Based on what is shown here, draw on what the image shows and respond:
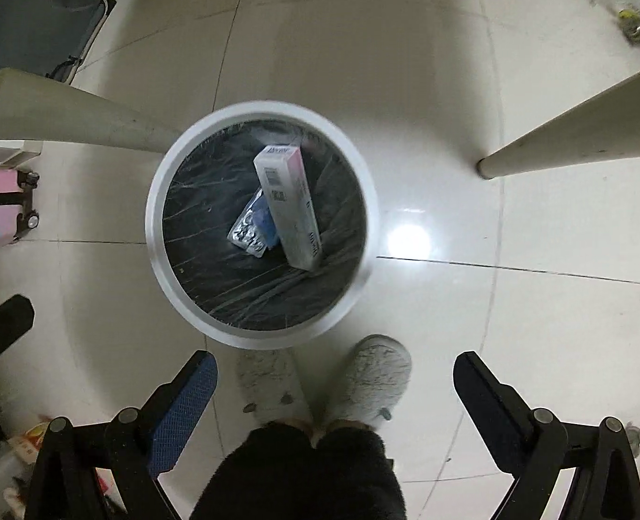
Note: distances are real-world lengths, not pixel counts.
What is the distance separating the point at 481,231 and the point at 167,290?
50.1 centimetres

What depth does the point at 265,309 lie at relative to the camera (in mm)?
350

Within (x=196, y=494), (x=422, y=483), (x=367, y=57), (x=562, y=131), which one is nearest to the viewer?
(x=562, y=131)

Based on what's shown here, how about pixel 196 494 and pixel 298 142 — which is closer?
pixel 298 142

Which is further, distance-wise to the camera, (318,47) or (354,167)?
(318,47)

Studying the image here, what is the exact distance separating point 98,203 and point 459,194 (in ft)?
2.638

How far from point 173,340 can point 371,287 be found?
44.5cm

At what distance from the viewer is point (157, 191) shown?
0.264 m

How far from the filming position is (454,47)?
41.6cm

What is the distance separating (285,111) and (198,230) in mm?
199

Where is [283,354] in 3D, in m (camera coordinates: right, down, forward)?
(-0.069, 0.177, 0.523)

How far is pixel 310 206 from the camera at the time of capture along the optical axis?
37.9cm

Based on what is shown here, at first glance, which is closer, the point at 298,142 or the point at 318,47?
the point at 298,142

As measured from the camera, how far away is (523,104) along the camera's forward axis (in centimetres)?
41.4

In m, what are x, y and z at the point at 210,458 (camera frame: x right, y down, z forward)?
(-0.310, 0.540, 0.620)

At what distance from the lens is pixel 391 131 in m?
0.463

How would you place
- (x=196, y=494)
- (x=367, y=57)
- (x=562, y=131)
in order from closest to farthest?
1. (x=562, y=131)
2. (x=367, y=57)
3. (x=196, y=494)

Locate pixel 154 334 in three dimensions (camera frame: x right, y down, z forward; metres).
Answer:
(-0.386, 0.168, 0.577)

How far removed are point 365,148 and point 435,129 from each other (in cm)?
13.5

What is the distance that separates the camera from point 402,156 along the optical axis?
46.7cm

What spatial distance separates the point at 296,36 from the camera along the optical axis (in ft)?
1.496

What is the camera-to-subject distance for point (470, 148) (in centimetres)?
44.8

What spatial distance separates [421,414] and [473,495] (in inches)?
17.09
